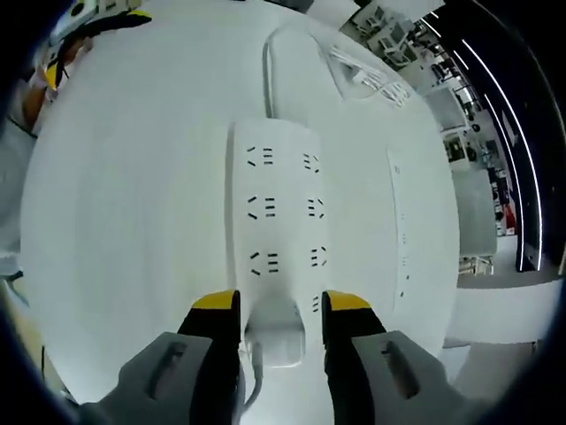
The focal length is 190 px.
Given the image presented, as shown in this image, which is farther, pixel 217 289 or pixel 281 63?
pixel 281 63

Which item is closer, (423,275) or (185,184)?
(185,184)

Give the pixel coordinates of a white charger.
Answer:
(276, 332)

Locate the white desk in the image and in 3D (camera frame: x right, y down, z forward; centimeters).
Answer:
(133, 221), at (-12.7, 0.9, 12.2)

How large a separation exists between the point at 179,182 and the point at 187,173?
11 mm

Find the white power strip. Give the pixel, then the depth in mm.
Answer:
[281,208], 149 mm

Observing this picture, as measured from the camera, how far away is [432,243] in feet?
1.108

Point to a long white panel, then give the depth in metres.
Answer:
[402,230], 0.273 metres

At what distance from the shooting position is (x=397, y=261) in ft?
0.843

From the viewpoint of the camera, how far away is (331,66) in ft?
0.872

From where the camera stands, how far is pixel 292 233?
14.9 cm

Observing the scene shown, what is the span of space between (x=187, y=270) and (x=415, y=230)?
0.375 meters

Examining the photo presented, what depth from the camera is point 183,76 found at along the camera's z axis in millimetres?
153

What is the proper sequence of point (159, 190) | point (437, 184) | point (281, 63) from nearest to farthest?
point (159, 190) → point (281, 63) → point (437, 184)

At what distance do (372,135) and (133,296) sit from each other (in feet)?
1.263

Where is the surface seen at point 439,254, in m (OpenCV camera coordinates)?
(0.422, 0.117, 0.360)

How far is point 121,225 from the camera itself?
117mm

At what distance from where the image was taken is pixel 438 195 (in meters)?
0.396

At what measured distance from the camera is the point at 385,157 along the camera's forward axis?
0.279 metres

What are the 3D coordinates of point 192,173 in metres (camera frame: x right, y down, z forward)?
(-0.079, -0.033, 0.150)

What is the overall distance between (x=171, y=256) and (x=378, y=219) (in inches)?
10.22
